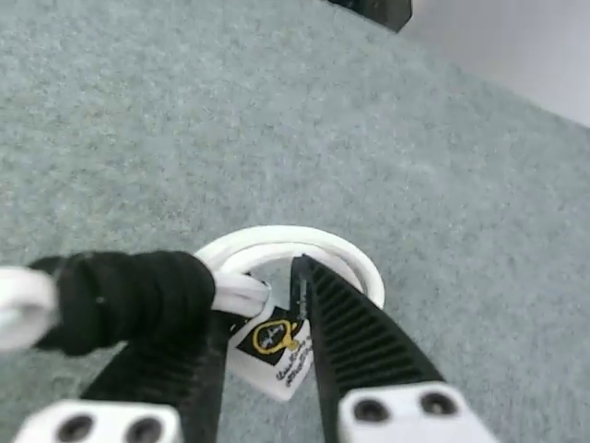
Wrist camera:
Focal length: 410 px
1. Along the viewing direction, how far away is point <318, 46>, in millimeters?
347
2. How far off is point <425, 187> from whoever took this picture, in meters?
0.335
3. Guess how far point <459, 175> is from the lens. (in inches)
13.8
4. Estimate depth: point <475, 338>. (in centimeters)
29.8
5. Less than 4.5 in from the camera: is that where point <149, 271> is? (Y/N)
Y
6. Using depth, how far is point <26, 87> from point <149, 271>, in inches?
9.1
